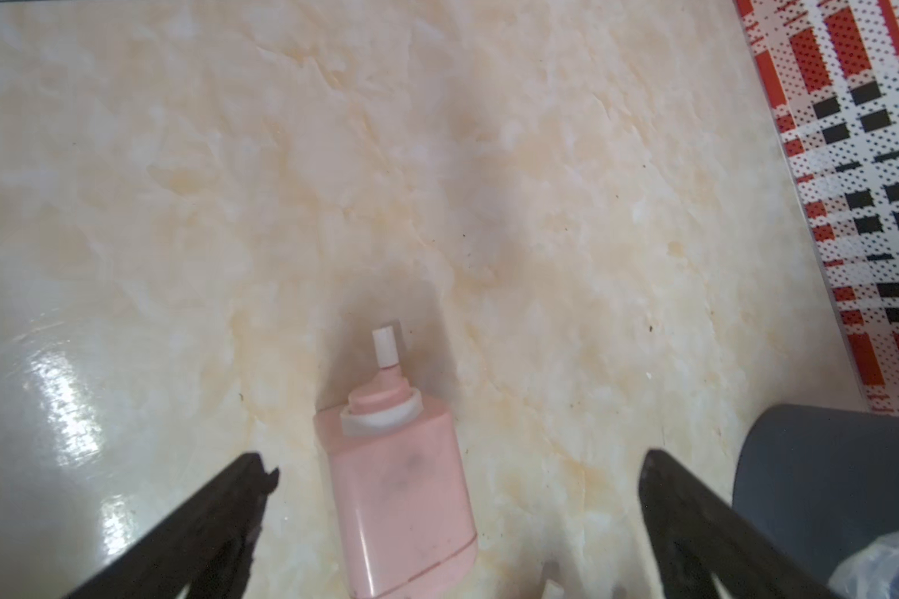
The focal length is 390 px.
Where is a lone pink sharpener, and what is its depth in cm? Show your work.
Pixel: (400, 497)
Edges: (331, 479), (460, 452)
Apparent size = sqrt((460 - 331)**2 + (479 - 452)**2) = 132 px
Real size ~ 5.2 cm
Depth = focal length * real size / apparent size = 390 * 5.2 / 132 = 15.4 cm
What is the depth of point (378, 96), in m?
0.251
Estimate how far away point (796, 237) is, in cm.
44.6
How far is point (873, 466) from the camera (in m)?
0.280
